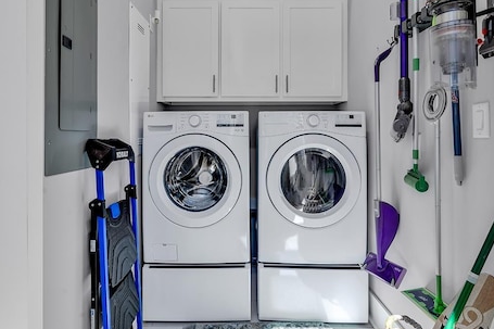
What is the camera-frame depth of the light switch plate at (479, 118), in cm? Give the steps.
Edges: (480, 102), (481, 138)
Physical span across the view ≈ 12.3 cm
Apparent span = √((481 − 480)² + (138 − 102)²) = 36 px
Focal length ≈ 340 px
Depth = focal length × physical span / apparent span = 340 × 12.3 / 36 = 116.2 cm
